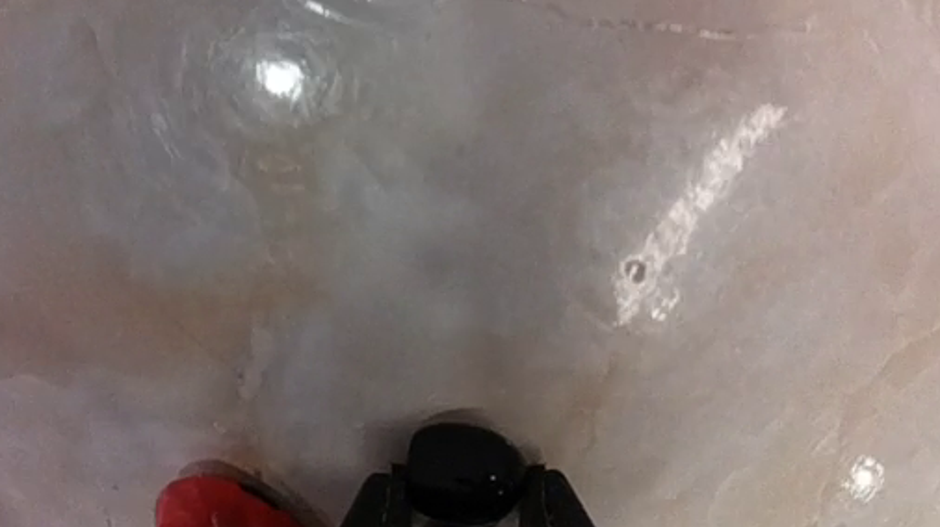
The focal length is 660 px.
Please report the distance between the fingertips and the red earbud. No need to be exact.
It's 0.04 m.
